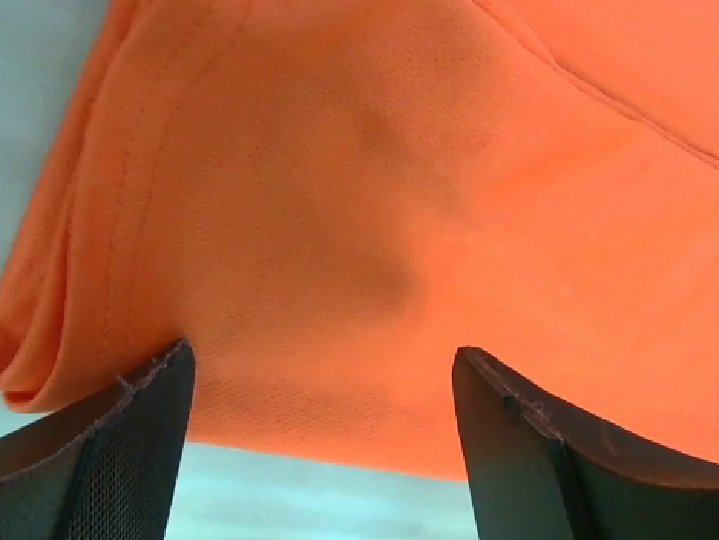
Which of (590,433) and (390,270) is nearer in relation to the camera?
(590,433)

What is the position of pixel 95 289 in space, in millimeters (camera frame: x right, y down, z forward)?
(-58, 4, 130)

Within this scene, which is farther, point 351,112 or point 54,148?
point 351,112

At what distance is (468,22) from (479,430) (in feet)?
0.30

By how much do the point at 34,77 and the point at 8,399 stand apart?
0.07 m

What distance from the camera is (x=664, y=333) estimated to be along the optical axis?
216mm

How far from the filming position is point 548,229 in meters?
0.18

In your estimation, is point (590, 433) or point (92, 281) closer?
point (590, 433)

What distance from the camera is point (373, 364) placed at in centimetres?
17.0

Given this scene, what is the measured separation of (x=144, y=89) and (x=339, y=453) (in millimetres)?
116

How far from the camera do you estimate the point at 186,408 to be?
5.50 inches

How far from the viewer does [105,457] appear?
0.285 ft

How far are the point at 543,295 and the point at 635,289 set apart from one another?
0.04 metres

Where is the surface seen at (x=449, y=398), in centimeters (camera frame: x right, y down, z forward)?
(2.8, 4.0, 18.9)

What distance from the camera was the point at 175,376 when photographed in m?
0.13

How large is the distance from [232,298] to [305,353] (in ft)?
0.09

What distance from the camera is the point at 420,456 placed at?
195 mm

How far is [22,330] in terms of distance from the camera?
0.13 metres

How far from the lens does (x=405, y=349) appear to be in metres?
0.17

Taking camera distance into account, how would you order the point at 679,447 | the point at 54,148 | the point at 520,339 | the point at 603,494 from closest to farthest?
1. the point at 603,494
2. the point at 54,148
3. the point at 520,339
4. the point at 679,447

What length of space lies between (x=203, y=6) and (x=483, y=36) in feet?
0.21

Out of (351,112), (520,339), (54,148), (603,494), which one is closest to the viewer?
(603,494)

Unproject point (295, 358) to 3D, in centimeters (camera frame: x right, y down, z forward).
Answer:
(-1.7, 2.3, 15.9)
